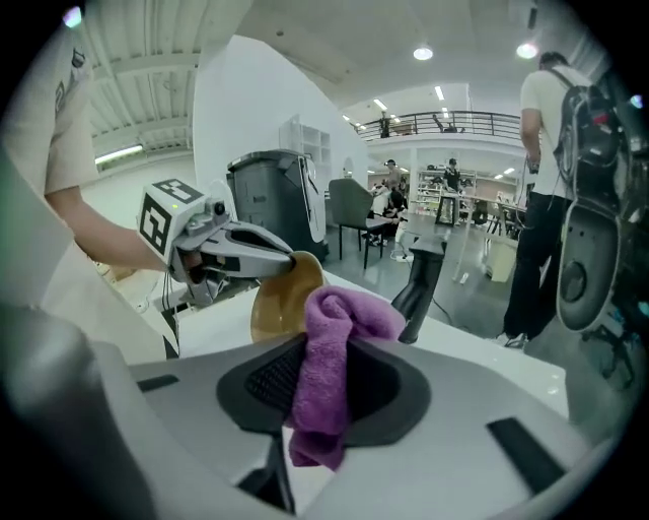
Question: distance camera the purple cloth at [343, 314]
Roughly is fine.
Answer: 10cm.

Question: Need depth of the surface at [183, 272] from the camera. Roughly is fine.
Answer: 14cm.

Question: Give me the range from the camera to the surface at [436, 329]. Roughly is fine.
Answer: 22cm.

